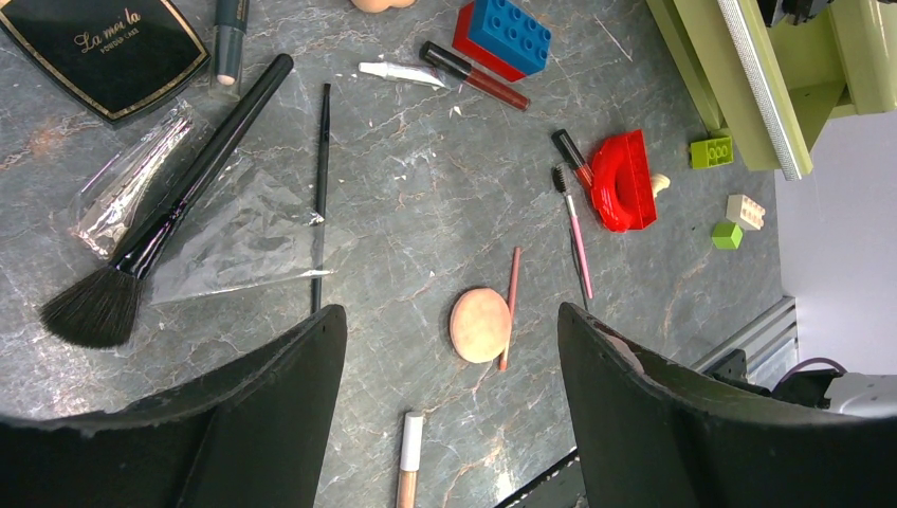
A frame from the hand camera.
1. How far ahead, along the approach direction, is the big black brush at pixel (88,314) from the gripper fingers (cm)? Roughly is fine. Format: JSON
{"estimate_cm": 4}
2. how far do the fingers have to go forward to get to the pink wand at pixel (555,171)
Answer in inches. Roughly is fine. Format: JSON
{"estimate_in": 10}
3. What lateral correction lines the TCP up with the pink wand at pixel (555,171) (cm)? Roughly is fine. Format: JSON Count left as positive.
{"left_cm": -9}
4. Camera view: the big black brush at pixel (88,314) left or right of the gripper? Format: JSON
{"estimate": "left"}
